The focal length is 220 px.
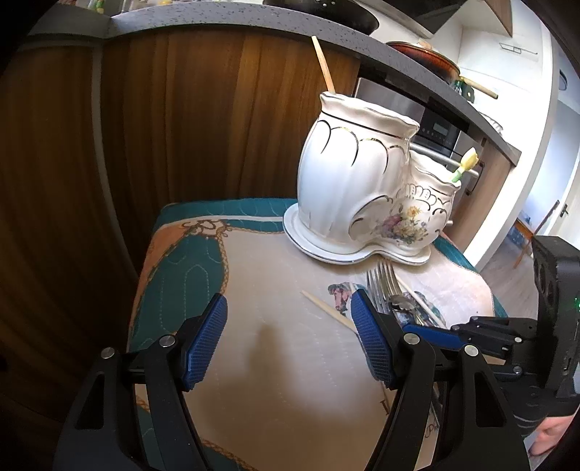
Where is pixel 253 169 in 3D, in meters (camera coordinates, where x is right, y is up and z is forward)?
(-0.069, 0.132, 0.406)

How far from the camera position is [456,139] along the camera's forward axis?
18.60 inches

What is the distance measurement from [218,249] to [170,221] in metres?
0.072

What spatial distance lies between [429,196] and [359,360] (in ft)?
0.496

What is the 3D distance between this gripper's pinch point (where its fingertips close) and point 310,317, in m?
0.050

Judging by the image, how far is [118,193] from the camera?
0.339 metres

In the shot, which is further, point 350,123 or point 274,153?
point 274,153

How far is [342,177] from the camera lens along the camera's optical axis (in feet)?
0.498

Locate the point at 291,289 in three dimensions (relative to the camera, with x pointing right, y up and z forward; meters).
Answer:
(0.001, -0.042, 0.187)

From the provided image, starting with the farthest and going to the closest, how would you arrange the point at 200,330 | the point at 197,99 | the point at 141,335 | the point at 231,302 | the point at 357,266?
the point at 197,99, the point at 357,266, the point at 231,302, the point at 141,335, the point at 200,330

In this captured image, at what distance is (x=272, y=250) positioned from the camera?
0.216 meters

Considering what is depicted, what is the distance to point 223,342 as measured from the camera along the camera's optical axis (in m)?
0.138

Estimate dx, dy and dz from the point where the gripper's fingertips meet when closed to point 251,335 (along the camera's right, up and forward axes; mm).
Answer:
(-27, -34, 17)

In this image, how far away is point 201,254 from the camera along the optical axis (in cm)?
18.9

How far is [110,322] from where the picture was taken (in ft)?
1.058

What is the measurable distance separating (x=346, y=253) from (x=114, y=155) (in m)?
0.414

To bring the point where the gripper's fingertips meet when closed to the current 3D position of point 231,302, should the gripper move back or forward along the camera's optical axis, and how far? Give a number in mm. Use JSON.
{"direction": "forward", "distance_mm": 34}

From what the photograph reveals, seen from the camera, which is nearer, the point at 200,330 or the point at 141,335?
the point at 200,330

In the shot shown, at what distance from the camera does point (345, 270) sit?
21.7 cm

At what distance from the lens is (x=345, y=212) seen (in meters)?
0.167

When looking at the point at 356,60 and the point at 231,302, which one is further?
the point at 356,60

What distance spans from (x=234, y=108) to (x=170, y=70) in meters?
0.132

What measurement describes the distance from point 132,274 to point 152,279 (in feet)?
1.389

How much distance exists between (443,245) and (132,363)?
1.261 ft

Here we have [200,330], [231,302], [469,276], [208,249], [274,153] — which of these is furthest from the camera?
[274,153]

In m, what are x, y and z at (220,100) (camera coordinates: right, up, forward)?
(-0.114, 0.227, 0.300)

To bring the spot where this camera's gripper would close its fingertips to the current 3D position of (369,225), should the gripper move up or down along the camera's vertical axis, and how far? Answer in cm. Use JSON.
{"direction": "up", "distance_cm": 4.7}
